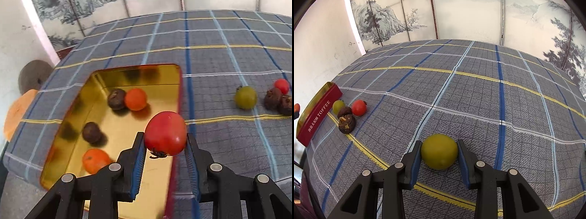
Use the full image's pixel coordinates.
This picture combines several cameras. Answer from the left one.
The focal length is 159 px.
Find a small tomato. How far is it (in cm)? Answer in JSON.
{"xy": [282, 85], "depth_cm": 22.3}
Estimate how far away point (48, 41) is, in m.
1.327
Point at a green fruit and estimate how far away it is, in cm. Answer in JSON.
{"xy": [245, 97], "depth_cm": 21.8}
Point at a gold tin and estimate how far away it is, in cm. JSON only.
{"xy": [102, 85], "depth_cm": 31.2}
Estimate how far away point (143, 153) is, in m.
0.099
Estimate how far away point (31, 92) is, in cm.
69.5
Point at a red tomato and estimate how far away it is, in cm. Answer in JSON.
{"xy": [165, 133], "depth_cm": 9.9}
